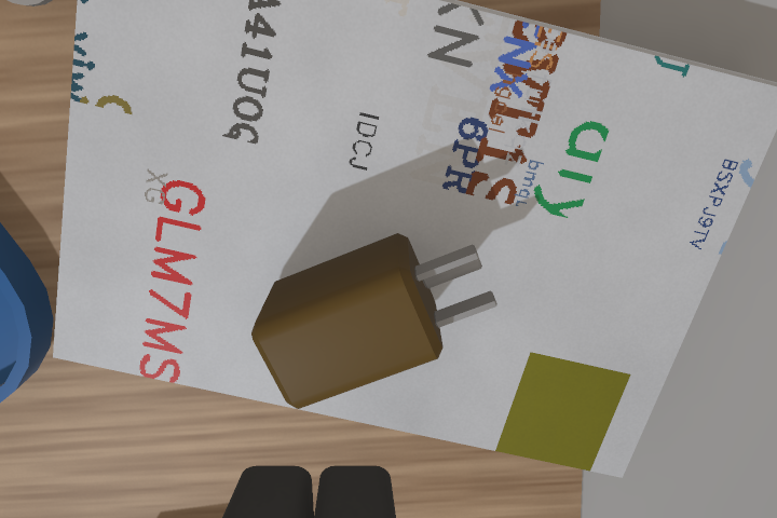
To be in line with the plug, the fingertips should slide 0.4 cm right.
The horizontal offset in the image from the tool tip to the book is 2.0 cm right.
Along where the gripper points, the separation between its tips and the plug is 5.7 cm.
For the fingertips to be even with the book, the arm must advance 8.9 cm.
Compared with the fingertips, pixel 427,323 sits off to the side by 1.9 cm right.
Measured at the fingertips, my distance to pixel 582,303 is 10.9 cm.
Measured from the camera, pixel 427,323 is 14.0 cm away.
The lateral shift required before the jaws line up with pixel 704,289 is 9.5 cm right.
